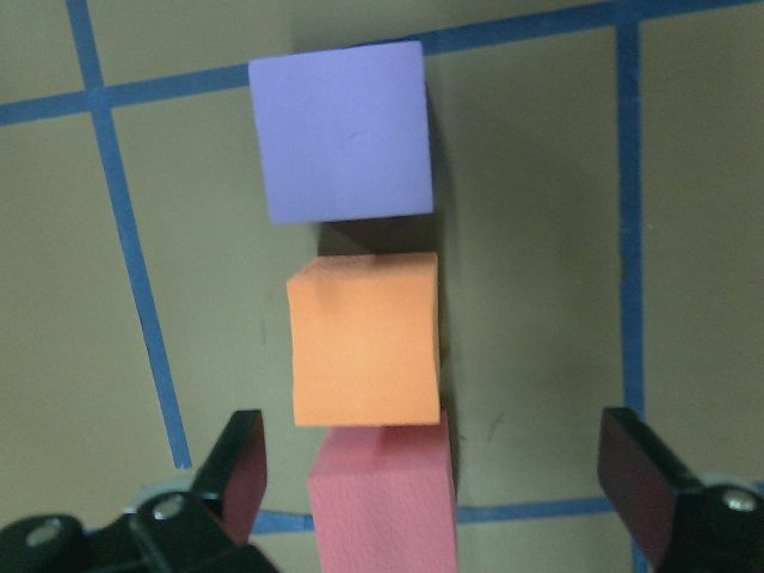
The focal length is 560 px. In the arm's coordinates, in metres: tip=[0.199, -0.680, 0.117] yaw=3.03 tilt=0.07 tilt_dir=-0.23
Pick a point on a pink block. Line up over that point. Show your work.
Pink block: at (380, 482)
Going straight down, the gripper lands at: (435, 354)
Error right in the picture ≈ -0.024 m
Error up in the picture ≈ -0.059 m
Picture right, in the arm's axes = (cos(yaw), sin(yaw)) = (cos(3.03), sin(3.03)) = (-0.994, 0.111)
Picture up, in the arm's axes = (-sin(yaw), cos(yaw)) = (-0.111, -0.994)
Move = error right × picture right + error up × picture up = -0.024 × (-0.994, 0.111) + (-0.059) × (-0.111, -0.994) = (0.030, 0.056) m
Goal = tip + move = (0.199, -0.680) + (0.030, 0.056) = (0.229, -0.624) m
Distance to move = √(0.030² + 0.056²) = 0.064 m
Lined up to begin with (within 0.02 m)? 0.064 ≥ 0.02, so no
